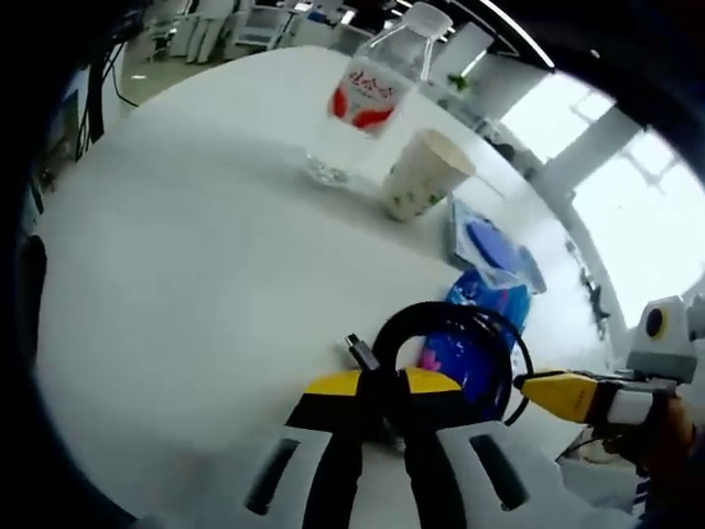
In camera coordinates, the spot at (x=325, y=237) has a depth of 0.171 metres.
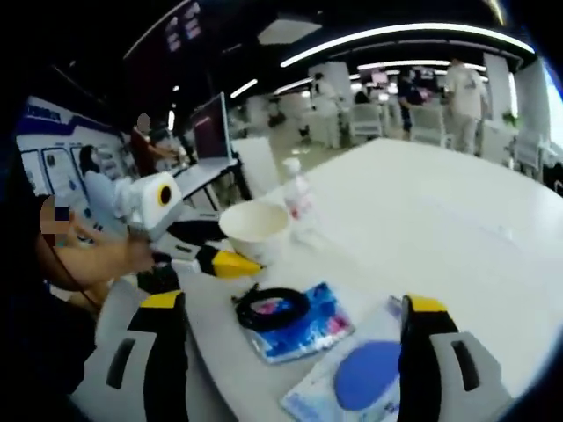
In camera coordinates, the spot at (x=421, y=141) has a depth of 1.683 metres.
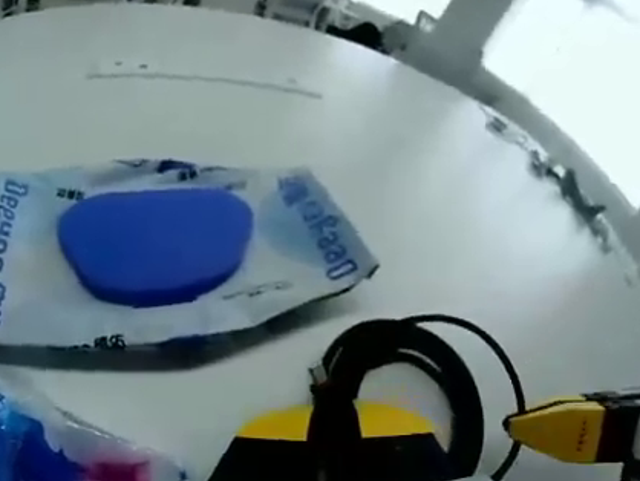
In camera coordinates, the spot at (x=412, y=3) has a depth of 2.560 metres.
